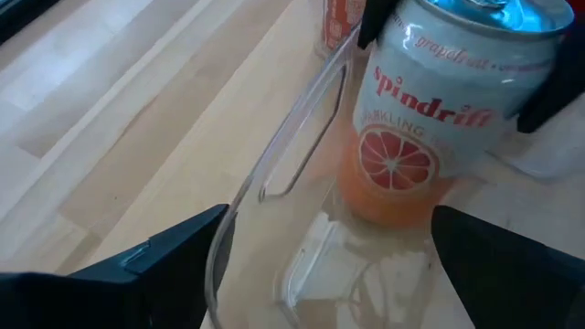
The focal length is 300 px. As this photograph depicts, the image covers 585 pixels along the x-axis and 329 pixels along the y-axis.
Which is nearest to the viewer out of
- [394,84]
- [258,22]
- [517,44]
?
[517,44]

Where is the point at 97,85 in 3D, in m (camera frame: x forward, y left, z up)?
(0.265, 0.179, 0.075)

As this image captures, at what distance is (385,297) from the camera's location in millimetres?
179

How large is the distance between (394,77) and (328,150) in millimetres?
118

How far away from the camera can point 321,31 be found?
0.254m

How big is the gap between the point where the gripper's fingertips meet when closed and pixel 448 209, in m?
0.043

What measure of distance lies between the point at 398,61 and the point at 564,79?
5.1cm

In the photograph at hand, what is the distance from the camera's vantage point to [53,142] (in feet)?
0.781

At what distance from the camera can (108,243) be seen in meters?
0.199

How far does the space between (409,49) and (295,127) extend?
0.461 feet

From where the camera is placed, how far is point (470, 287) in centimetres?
8.3

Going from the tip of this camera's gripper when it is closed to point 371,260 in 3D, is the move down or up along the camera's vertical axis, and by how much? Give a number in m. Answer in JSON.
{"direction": "down", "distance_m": 0.041}

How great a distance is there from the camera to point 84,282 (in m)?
0.046

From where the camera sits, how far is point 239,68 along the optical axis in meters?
0.269

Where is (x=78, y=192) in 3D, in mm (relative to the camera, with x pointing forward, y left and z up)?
(217, 161, -18)

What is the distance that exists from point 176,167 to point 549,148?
11.06 inches

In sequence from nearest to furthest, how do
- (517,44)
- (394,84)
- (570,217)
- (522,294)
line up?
1. (522,294)
2. (517,44)
3. (394,84)
4. (570,217)

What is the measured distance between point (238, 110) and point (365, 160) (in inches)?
5.35

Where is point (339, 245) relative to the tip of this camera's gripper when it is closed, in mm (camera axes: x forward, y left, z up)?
(84, -19, -32)

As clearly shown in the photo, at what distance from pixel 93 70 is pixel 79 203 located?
135 millimetres

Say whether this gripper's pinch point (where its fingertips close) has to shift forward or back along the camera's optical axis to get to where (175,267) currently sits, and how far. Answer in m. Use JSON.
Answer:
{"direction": "back", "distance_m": 0.039}

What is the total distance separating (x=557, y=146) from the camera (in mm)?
220

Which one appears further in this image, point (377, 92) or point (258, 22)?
point (258, 22)

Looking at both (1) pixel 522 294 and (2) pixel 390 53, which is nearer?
(1) pixel 522 294

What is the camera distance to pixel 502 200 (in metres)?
0.202

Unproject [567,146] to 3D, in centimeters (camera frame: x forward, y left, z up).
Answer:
(21.9, -20.4, 1.6)
